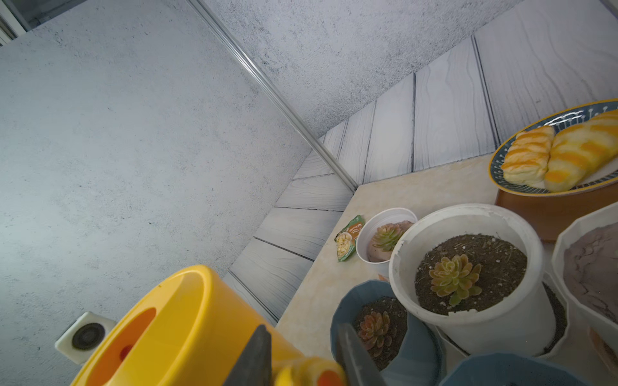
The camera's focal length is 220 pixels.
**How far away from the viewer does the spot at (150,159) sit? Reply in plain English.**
The spot at (150,159) has a depth from the camera of 73.8 cm.

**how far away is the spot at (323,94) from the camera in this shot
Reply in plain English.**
In this image, the depth of the spot at (323,94) is roughly 90.6 cm.

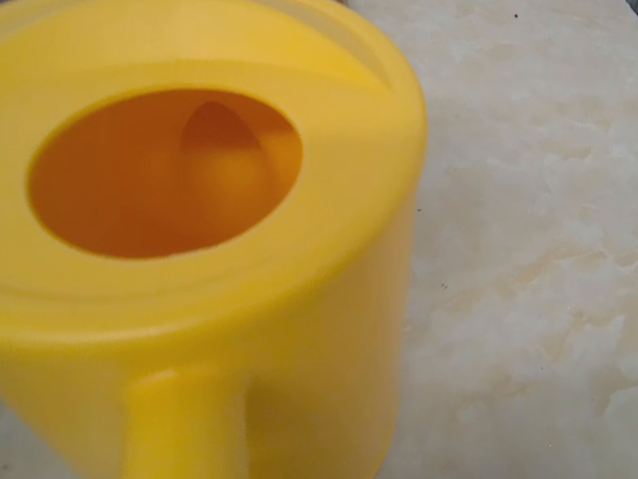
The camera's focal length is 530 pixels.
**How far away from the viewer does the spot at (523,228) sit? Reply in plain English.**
The spot at (523,228) has a depth from the camera of 22.8 cm.

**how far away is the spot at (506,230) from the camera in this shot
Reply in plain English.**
In this image, the depth of the spot at (506,230) is roughly 22.8 cm.

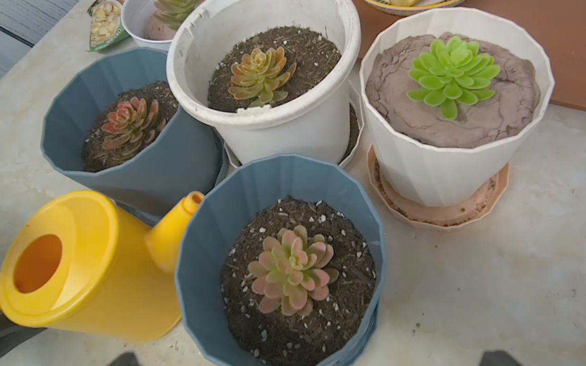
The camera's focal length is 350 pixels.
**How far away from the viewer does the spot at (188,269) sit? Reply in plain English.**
The spot at (188,269) has a depth from the camera of 23.9 cm.

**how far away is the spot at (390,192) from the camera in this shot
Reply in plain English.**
In this image, the depth of the spot at (390,192) is roughly 34.3 cm.

